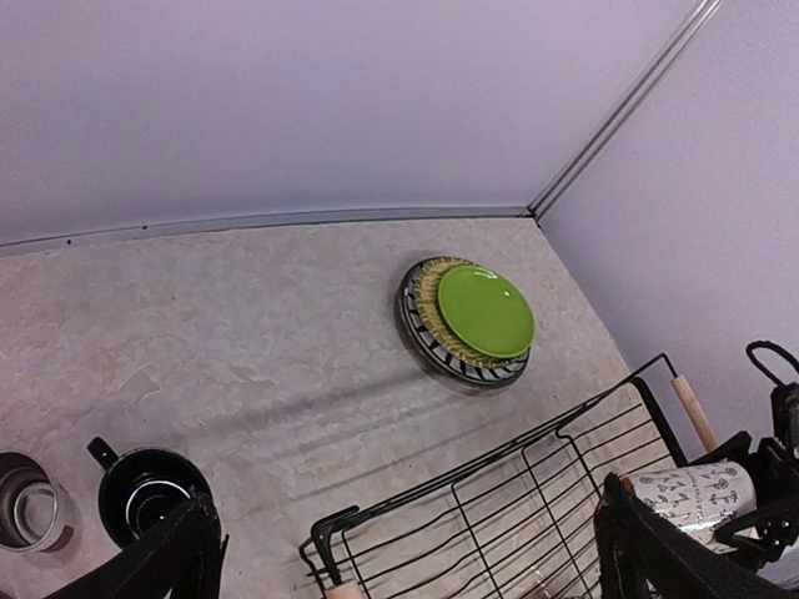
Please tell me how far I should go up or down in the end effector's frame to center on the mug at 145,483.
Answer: down 18.3 cm
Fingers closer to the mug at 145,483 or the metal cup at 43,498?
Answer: the mug
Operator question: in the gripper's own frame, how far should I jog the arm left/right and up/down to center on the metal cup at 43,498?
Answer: left 32.0 cm / down 19.2 cm
